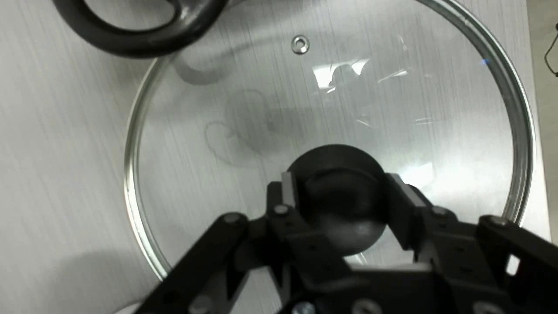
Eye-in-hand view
[request] What's the range from the camera to point (x=447, y=236)? Give it in centimetres.
[reply] 10.3 cm
[request] What's the distance from my viewpoint to point (x=348, y=151)? Give it in centimetres.
[reply] 16.6 cm
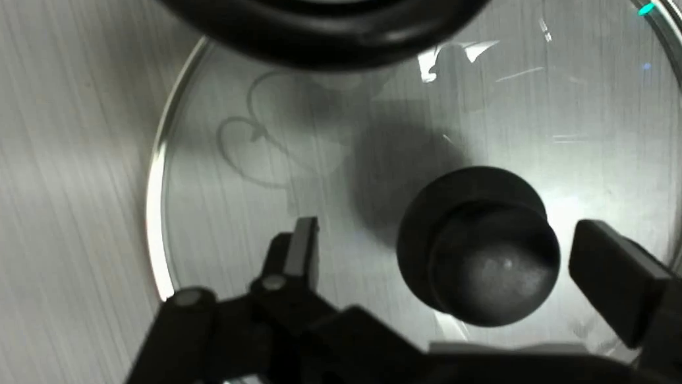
[request] What's the range from the camera to point (x=236, y=72)? Give it in centimetres.
[reply] 18.9 cm
[request] What's the distance from my viewpoint to point (x=129, y=95)? Give it in centimetres.
[reply] 18.7 cm
